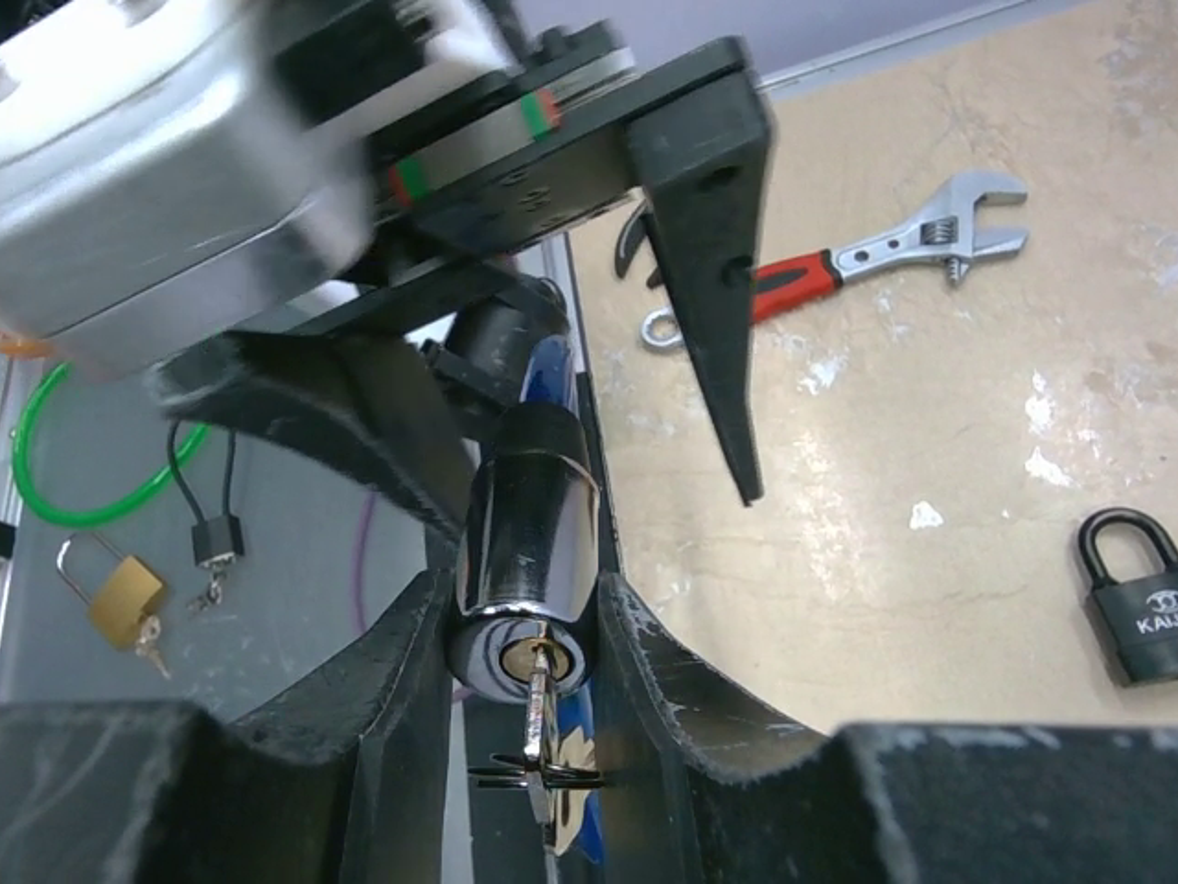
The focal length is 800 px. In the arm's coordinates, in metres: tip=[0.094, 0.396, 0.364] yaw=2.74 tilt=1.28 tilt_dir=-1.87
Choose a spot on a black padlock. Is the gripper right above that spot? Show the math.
Black padlock: at (1173, 636)
Going straight down, the gripper lands at: (525, 594)
Error right in the picture ≈ 0.223 m
Error up in the picture ≈ 0.044 m (as if seen from straight overhead; perspective puts the point's pixel below the landing spot)
Picture right, in the arm's axes = (cos(yaw), sin(yaw)) = (cos(2.74), sin(2.74)) = (-0.920, 0.391)
Picture up, in the arm's axes = (-sin(yaw), cos(yaw)) = (-0.391, -0.920)
Move = error right × picture right + error up × picture up = 0.223 × (-0.920, 0.391) + 0.044 × (-0.391, -0.920) = (-0.222, 0.047) m
Target = tip + move = (0.094, 0.396) + (-0.222, 0.047) = (-0.128, 0.443) m
Length of the move = √((-0.222)² + 0.047²) = 0.227 m
Lined up (within 0.02 m)? 0.227 ≥ 0.02, so no
